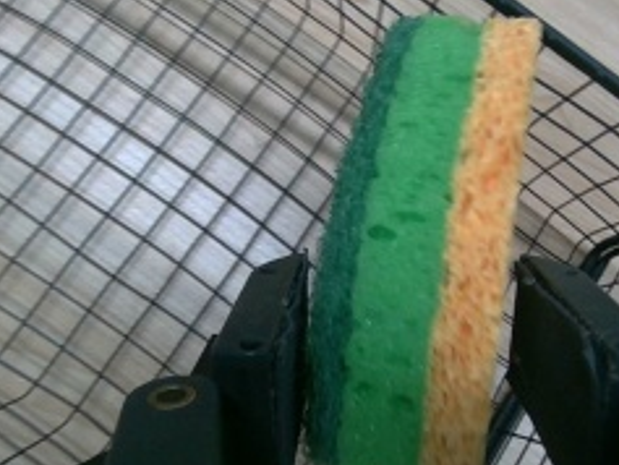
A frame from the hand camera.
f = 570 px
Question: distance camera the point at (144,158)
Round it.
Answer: About 18 centimetres

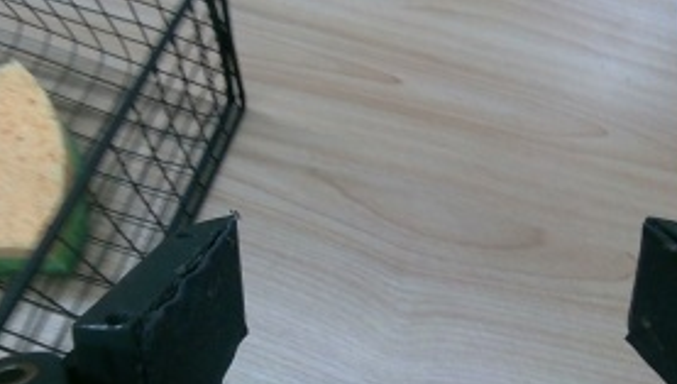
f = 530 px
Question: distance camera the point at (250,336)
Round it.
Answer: About 19 centimetres

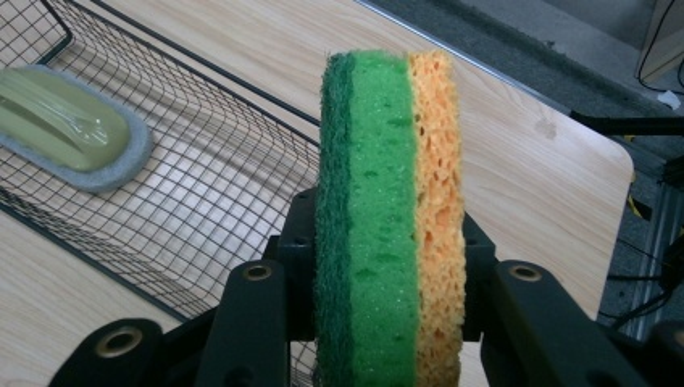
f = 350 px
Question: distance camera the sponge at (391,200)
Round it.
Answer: About 6 centimetres

